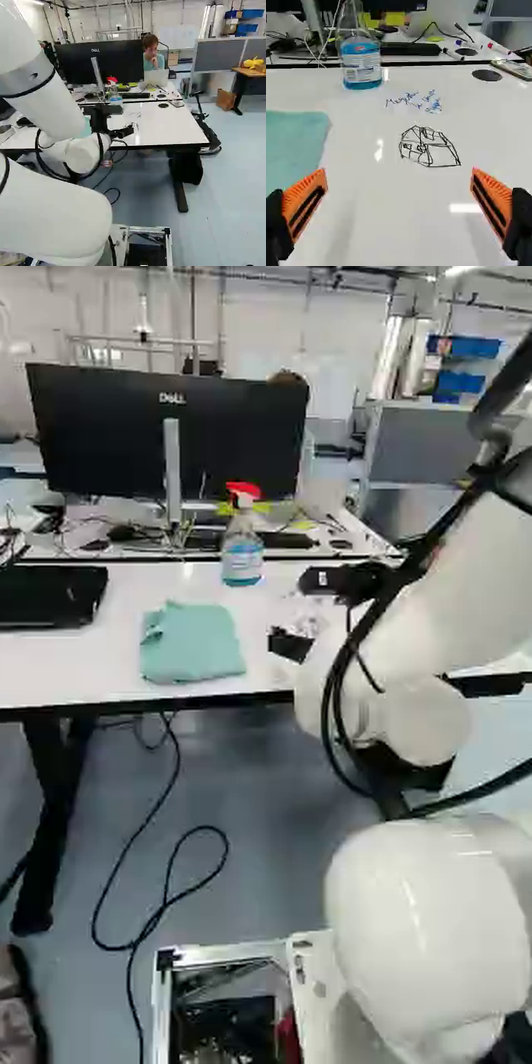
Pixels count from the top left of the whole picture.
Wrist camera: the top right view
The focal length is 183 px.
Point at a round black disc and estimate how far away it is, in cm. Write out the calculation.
Pixel: (487, 75)
Edges: (472, 75), (500, 75)
Size in the image = 500 - 472 = 28 px
Actual size: about 9.1 cm
Distance = focal length * actual size / size in the image = 183 * 9.1 / 28 = 59.5 cm
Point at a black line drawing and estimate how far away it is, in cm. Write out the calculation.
Pixel: (429, 148)
Edges: (401, 138), (459, 157)
Size in the image = sqrt((459 - 401)^2 + (157 - 138)^2) = 61 px
Actual size: about 11.3 cm
Distance = focal length * actual size / size in the image = 183 * 11.3 / 61 = 33.9 cm
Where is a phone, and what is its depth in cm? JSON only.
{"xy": [517, 70], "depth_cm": 59.5}
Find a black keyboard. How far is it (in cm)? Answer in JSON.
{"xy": [412, 48], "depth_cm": 70.8}
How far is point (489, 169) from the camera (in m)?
0.30
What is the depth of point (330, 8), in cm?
60.4
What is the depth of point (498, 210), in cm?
13.1
